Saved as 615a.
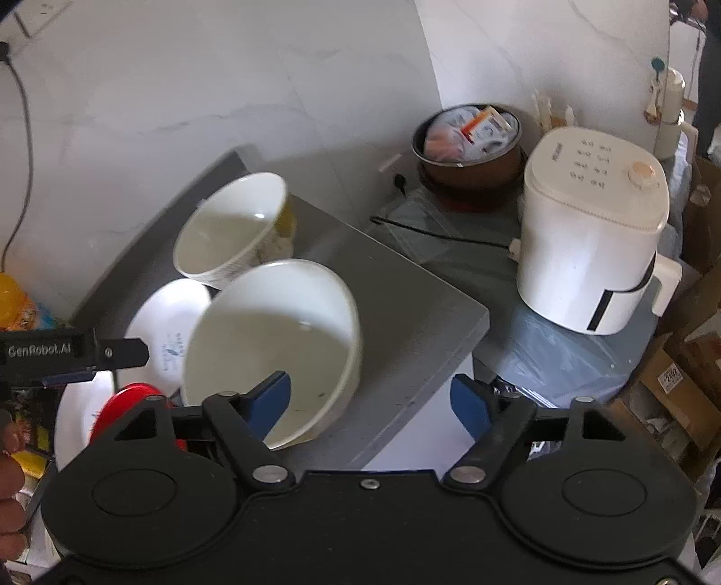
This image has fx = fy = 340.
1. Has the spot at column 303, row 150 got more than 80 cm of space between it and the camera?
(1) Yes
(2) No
(2) No
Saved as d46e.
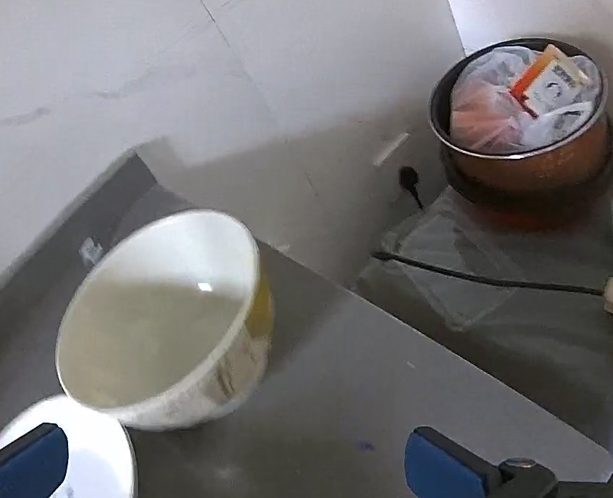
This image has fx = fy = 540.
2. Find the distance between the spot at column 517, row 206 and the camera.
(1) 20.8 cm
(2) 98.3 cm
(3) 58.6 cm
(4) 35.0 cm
(3) 58.6 cm
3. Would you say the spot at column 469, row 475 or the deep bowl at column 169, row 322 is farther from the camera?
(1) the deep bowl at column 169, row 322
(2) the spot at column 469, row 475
(1) the deep bowl at column 169, row 322
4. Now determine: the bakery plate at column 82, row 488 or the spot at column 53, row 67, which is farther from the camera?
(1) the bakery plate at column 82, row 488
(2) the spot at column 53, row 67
(2) the spot at column 53, row 67
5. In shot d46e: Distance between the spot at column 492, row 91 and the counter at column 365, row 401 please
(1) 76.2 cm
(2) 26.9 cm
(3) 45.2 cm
(3) 45.2 cm
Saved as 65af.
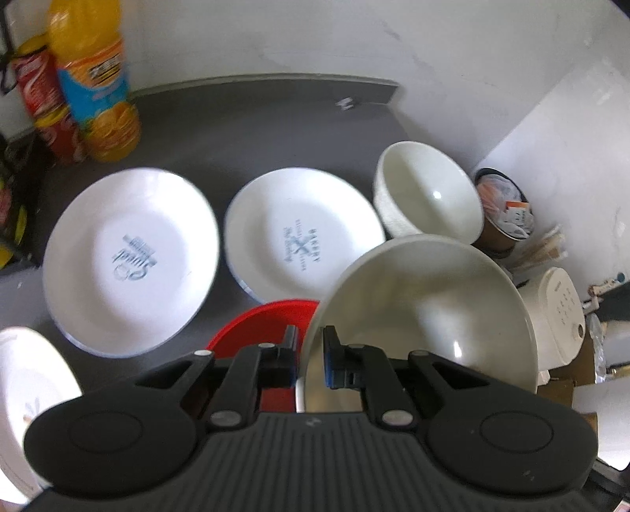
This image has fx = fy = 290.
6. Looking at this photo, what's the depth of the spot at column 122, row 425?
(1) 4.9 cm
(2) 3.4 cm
(1) 4.9 cm
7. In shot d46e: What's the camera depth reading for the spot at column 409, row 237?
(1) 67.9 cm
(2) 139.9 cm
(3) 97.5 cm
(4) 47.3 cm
(1) 67.9 cm
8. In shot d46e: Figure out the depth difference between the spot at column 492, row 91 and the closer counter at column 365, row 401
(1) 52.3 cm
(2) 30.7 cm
(2) 30.7 cm
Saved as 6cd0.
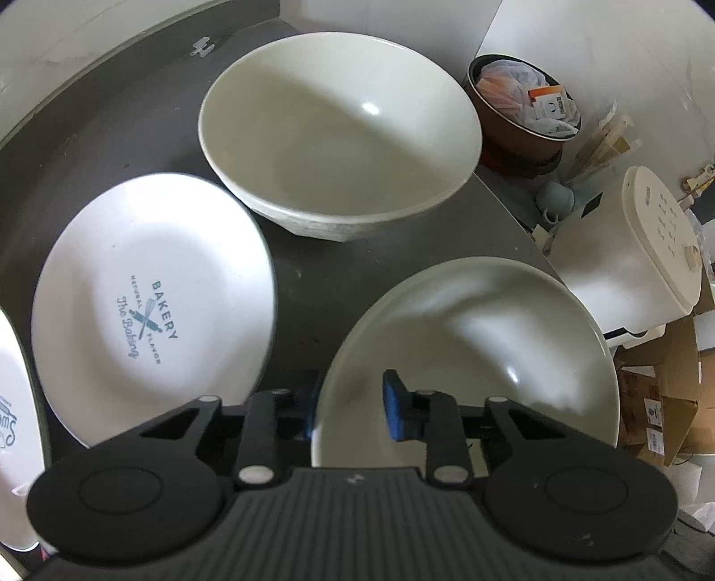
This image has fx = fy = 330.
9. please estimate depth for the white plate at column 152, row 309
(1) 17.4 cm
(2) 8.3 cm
(1) 17.4 cm
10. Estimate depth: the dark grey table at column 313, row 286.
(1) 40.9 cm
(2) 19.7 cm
(2) 19.7 cm
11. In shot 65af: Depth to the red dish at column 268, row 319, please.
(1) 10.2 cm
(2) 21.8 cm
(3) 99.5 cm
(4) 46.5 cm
(2) 21.8 cm
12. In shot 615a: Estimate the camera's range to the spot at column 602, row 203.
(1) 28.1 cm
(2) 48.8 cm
(1) 28.1 cm
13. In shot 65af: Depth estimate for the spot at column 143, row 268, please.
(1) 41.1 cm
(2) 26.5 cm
(2) 26.5 cm
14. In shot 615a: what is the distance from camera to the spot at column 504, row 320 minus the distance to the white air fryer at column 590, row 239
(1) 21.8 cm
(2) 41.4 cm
(1) 21.8 cm
